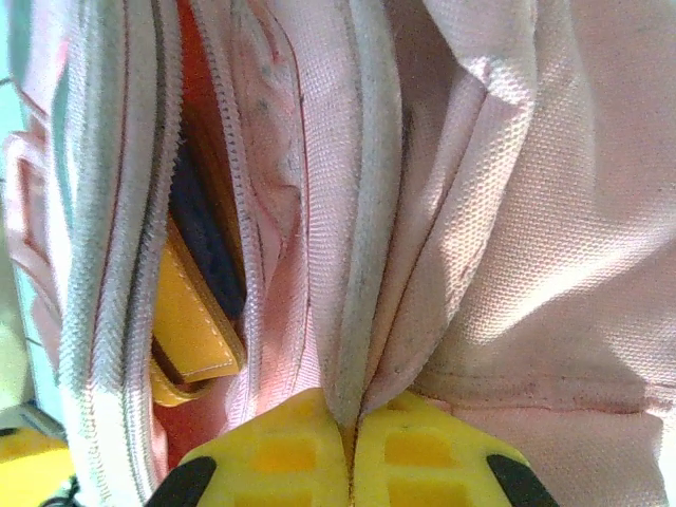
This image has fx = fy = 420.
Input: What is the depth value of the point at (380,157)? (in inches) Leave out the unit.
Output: 2.9
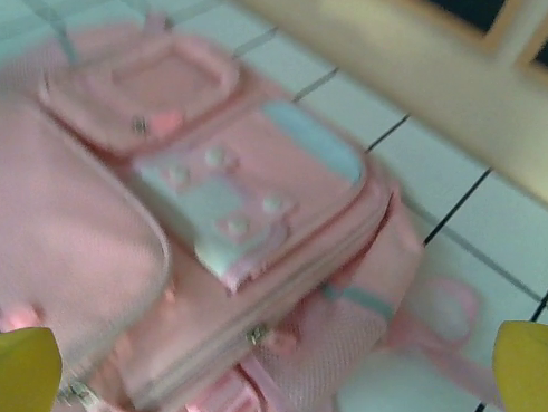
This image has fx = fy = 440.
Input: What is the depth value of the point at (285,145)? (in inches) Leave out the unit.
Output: 14.0
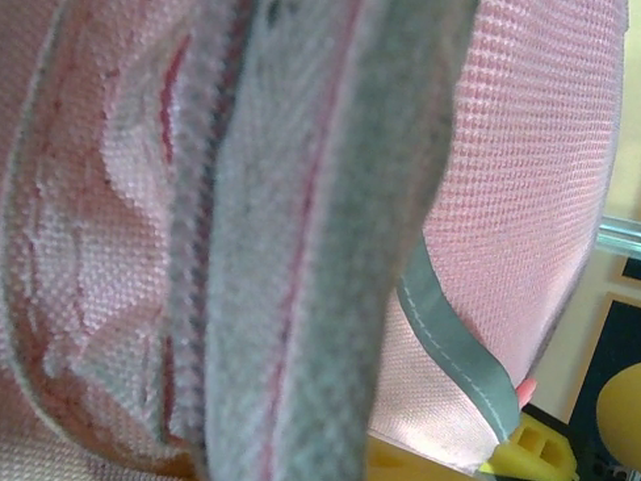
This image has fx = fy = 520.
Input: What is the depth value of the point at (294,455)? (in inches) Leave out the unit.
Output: 2.3
